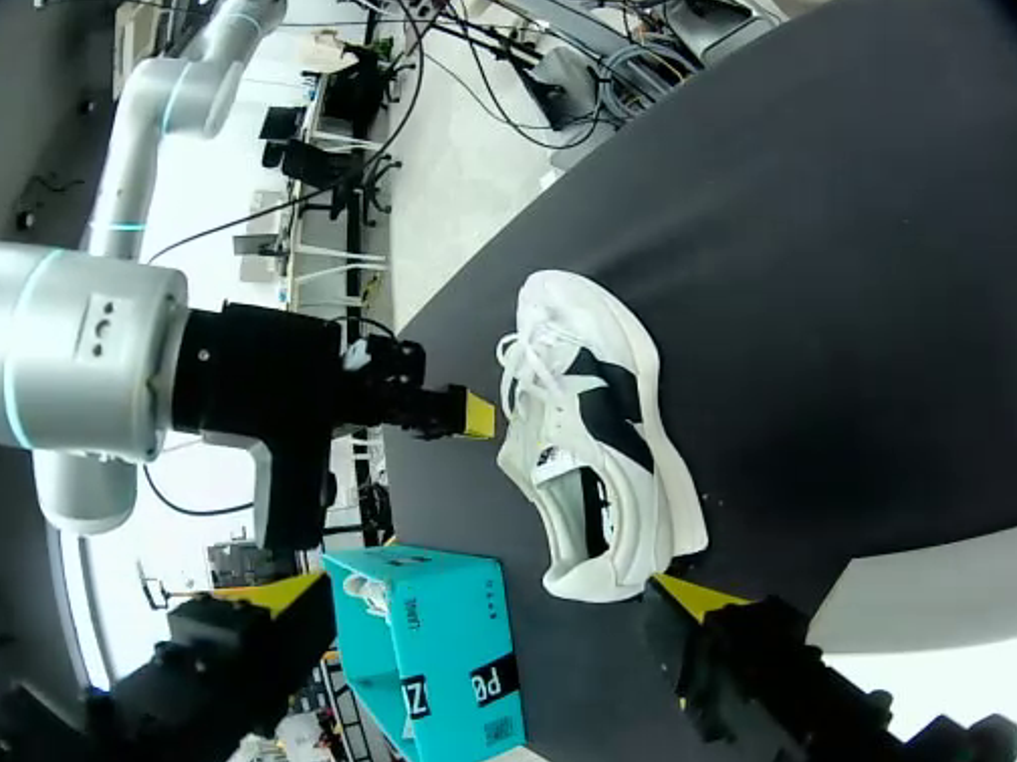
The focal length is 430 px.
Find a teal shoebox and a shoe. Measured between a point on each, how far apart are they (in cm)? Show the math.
Teal shoebox: at (428, 664), depth ~ 44.1 cm
Shoe: at (586, 452), depth ~ 27.3 cm
Gap in the image plane ~ 28.9 cm
Depth gap = 44.1 - 27.3 = 16.8 cm
Straight-line distance = sqrt(gap in the image plane**2 + depth gap**2) = sqrt(28.9**2 + 16.8**2) = 33.4 cm
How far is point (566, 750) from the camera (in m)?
0.41
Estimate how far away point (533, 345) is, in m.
0.31
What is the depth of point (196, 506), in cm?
256.7
